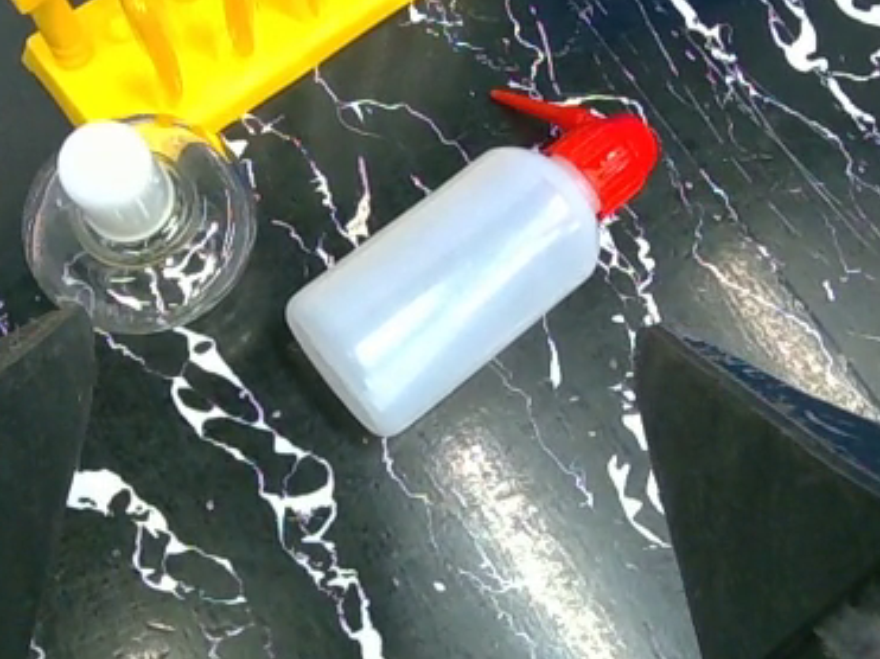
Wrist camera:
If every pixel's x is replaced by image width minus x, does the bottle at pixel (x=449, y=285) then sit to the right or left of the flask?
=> left
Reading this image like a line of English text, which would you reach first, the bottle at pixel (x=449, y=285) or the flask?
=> the flask
